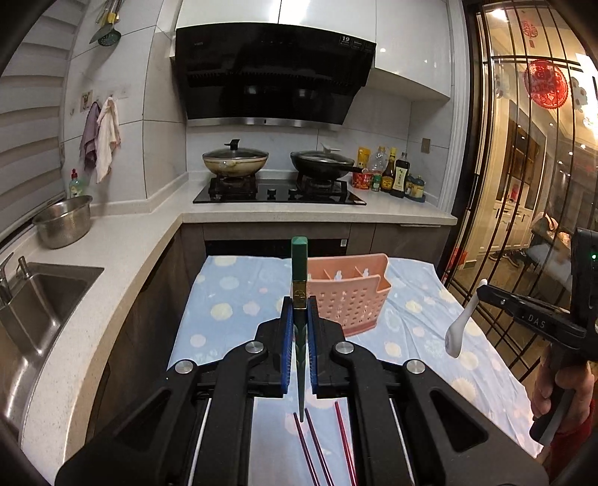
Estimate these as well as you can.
Query: In terms of depth, which comes first from the camera: the holder at x=343, y=295 or pixel x=464, y=193?
Result: The holder at x=343, y=295
Query: Which object lies further away from the lens, the white counter at x=123, y=247 or the green chopstick at x=299, y=262?
Result: The white counter
Query: Which of these two is further from the camera: pixel x=375, y=215, pixel x=384, y=117?
Result: Pixel x=384, y=117
Query: How far are pixel x=349, y=204 and the holder at x=343, y=295 from each other (cm)?
Result: 70.3 cm
Query: How far is pixel x=354, y=220 from me, looking through this camera (cm)?
Result: 91.9 cm
